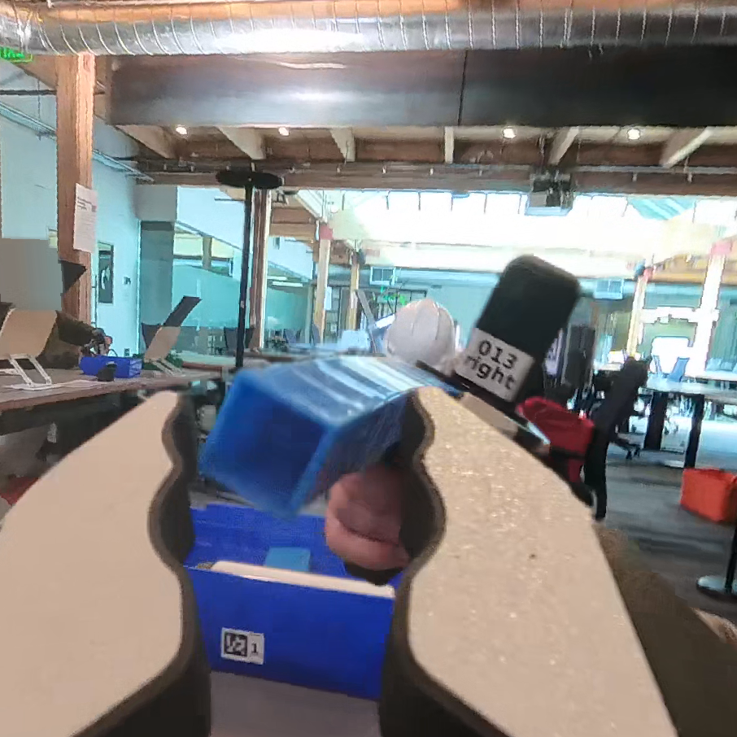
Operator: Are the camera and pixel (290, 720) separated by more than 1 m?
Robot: nope
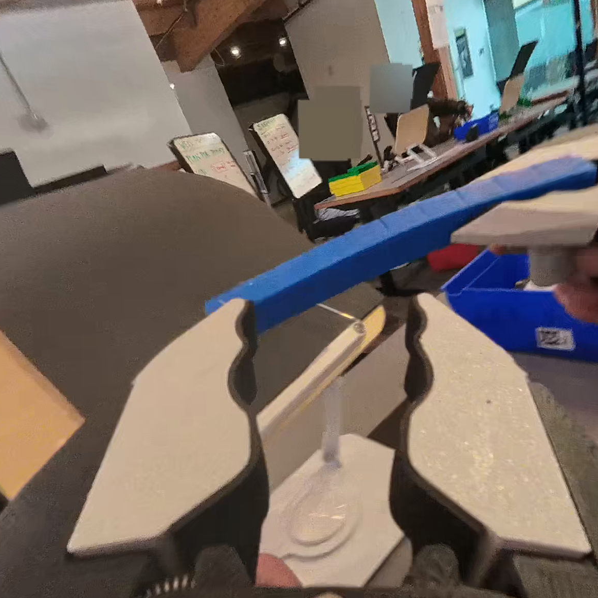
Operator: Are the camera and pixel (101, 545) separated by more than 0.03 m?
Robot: yep
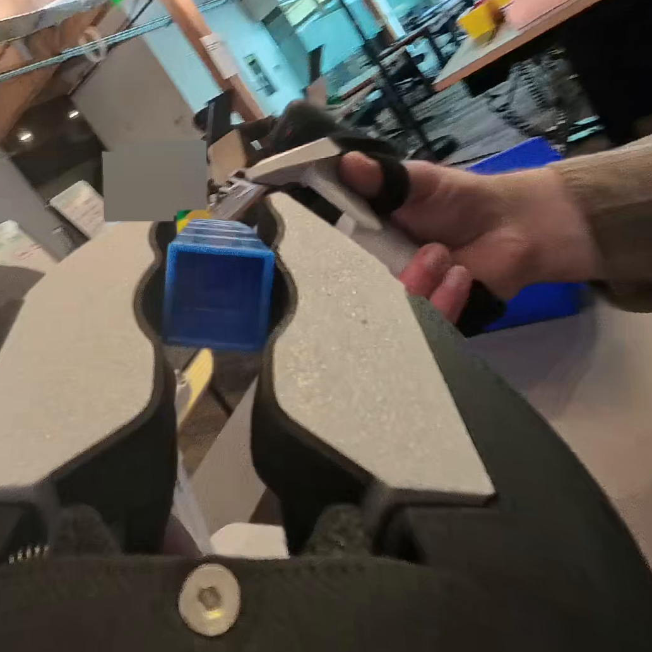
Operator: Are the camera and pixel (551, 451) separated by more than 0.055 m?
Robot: yep
